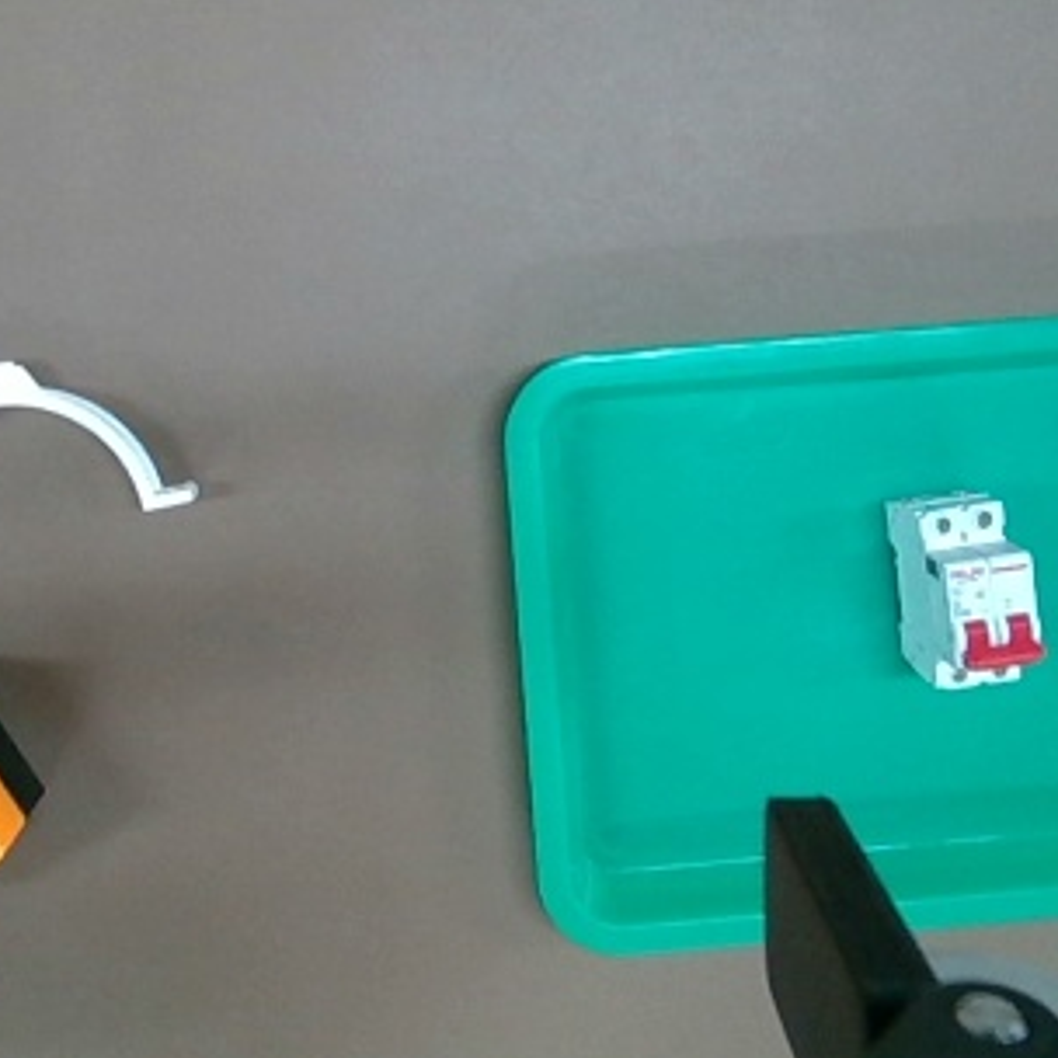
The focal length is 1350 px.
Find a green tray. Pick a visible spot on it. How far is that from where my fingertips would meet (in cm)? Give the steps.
Where the fingertips would meet: at (368, 826), depth: about 16.4 cm
Green tray: at (701, 548), depth: about 59.9 cm
Ahead = object depth - fingertip depth = 59.9 - 16.4 = 43.5 cm
Right of the fingertips: about 11.9 cm
Down from the fingertips: about 3.4 cm
Total distance = sqrt(ahead^2 + right^2 + down^2) = sqrt(43.5^2 + 11.9^2 + 3.4^2) = 45.2 cm
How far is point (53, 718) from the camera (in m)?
0.597
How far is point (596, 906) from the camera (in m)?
0.588
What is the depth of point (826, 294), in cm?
58.9
